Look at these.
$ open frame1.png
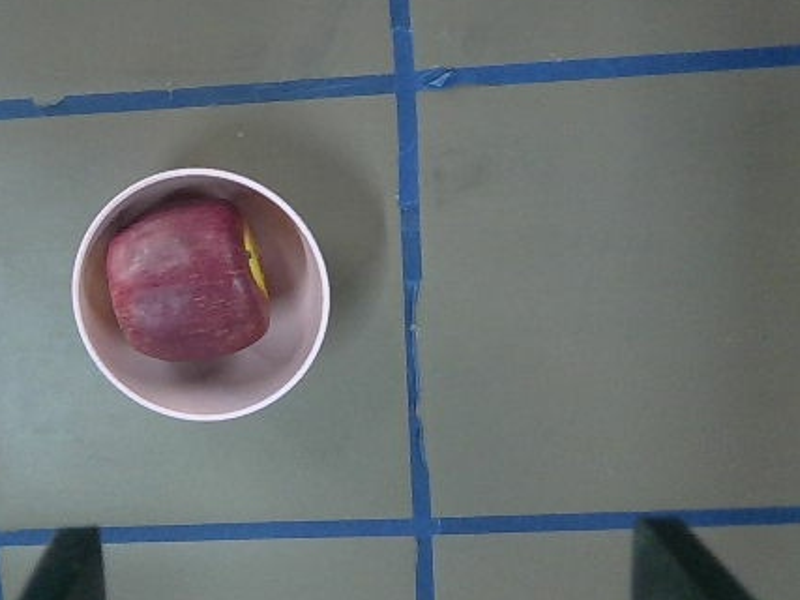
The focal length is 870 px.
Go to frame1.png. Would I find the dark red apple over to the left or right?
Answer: left
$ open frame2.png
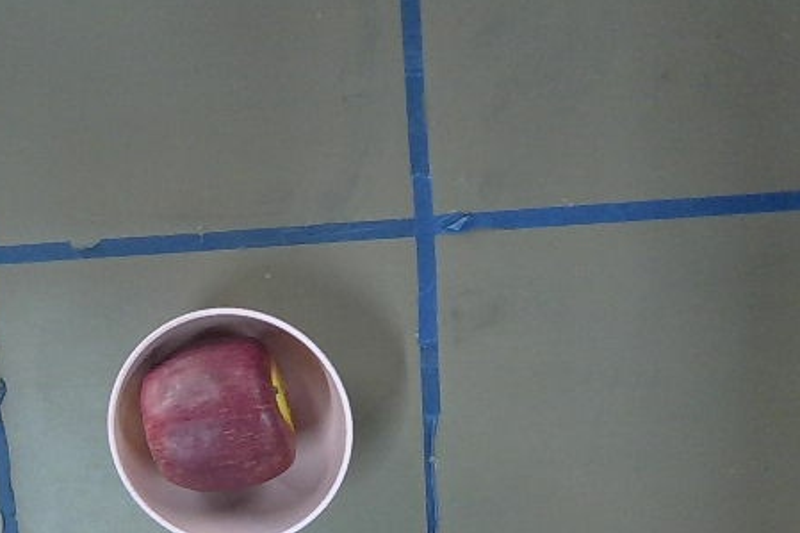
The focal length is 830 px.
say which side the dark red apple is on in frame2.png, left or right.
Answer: left
